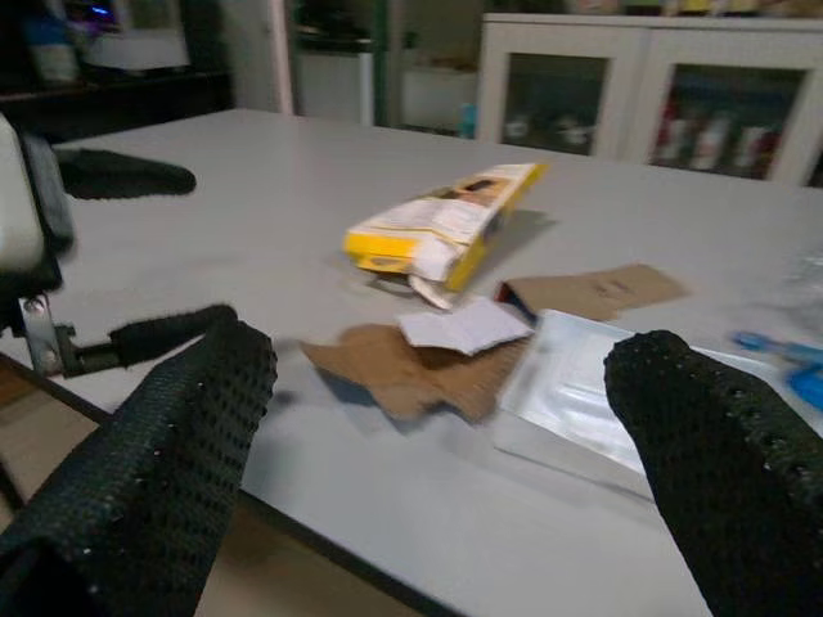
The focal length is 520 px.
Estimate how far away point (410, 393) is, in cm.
28.1
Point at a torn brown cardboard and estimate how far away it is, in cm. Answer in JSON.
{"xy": [412, 365], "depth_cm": 30.4}
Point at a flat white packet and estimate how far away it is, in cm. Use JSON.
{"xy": [584, 405], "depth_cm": 25.0}
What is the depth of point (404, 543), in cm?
21.6
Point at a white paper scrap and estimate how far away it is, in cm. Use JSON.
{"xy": [467, 325], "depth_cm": 32.7}
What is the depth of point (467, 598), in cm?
19.6
